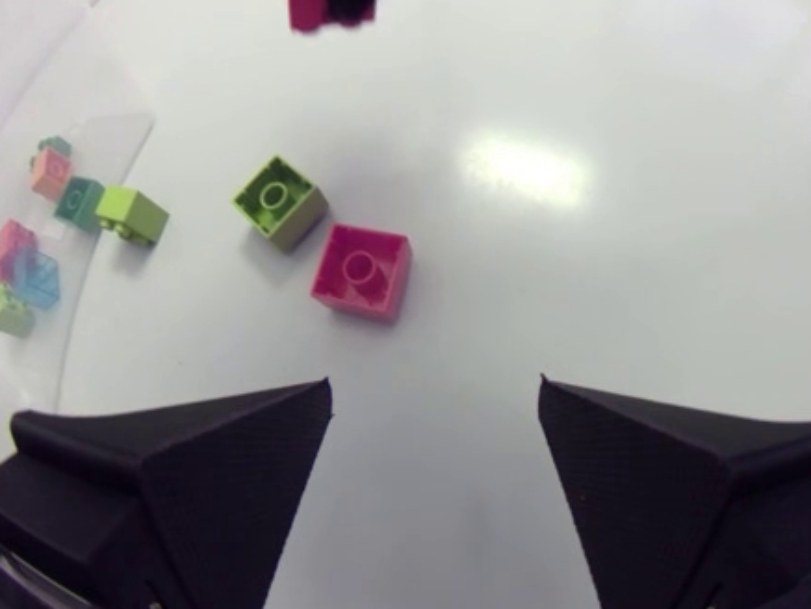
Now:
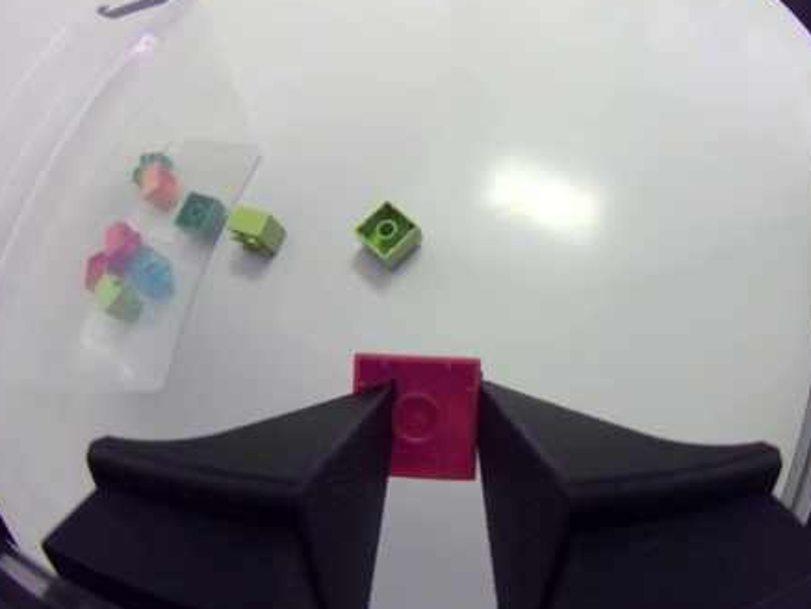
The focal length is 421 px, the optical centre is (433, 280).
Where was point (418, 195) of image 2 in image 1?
[328, 147]
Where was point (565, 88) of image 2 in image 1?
[528, 6]
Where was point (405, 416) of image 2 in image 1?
moved
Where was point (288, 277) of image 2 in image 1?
[171, 271]
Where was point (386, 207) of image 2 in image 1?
[275, 164]
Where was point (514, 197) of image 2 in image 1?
[461, 139]
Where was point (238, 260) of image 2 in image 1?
[118, 254]
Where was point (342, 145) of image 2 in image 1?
[242, 98]
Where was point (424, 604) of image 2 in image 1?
out of view
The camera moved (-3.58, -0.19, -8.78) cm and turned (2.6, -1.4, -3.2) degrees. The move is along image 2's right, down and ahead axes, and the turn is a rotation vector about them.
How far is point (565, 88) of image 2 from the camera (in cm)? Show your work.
Match in image 1: (528, 6)
Lens distortion: too large to triangulate
Depth ≈ 33.1 cm
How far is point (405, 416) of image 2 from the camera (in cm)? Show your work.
Match in image 1: it moved, so can't triangulate
Depth ≈ 9.9 cm
